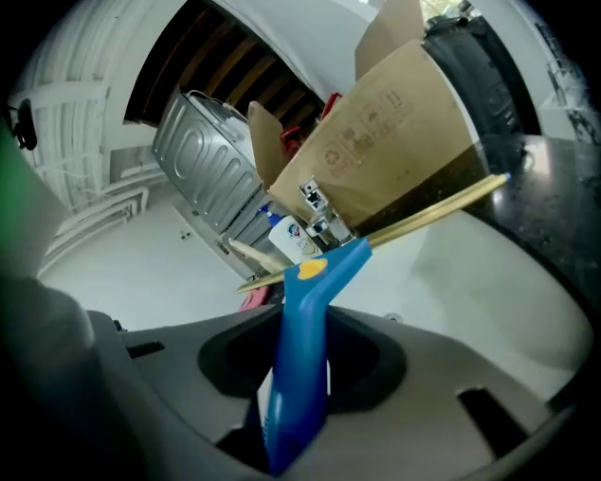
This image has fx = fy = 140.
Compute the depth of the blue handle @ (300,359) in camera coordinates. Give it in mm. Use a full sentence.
The estimated depth of the blue handle @ (300,359) from the camera is 77 millimeters.
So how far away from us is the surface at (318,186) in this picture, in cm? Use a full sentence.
The surface at (318,186) lies at roughly 31.9 centimeters from the camera.
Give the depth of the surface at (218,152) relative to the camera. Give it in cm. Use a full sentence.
The depth of the surface at (218,152) is 56.4 centimeters.
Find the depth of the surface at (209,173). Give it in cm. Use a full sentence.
The depth of the surface at (209,173) is 62.0 centimeters.
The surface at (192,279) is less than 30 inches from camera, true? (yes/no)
No.
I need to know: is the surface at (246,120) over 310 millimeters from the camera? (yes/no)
Yes.
